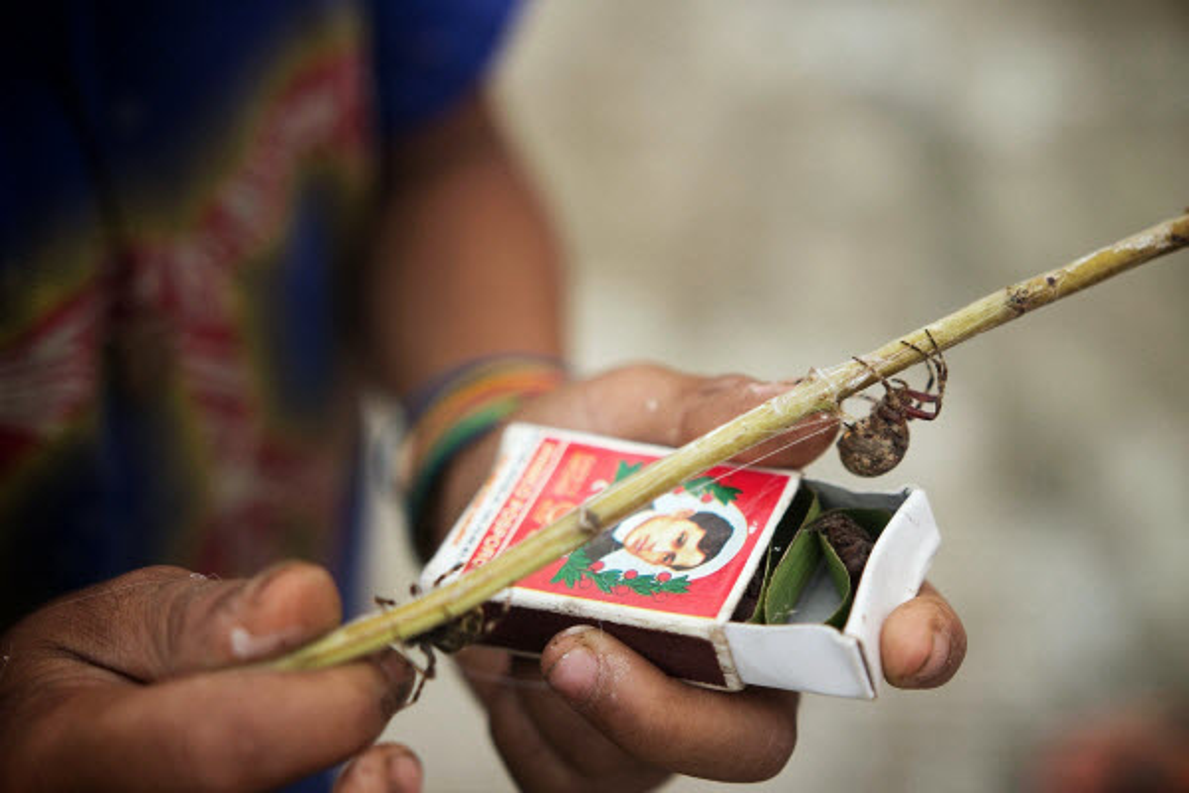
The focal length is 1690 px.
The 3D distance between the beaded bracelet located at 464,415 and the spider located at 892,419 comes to 120 millimetres.
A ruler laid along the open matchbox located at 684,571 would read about 71 millimetres.
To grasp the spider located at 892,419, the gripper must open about 14 millimetres.
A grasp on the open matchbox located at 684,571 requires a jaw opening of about 33 millimetres.
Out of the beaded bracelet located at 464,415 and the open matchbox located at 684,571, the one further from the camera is the beaded bracelet.
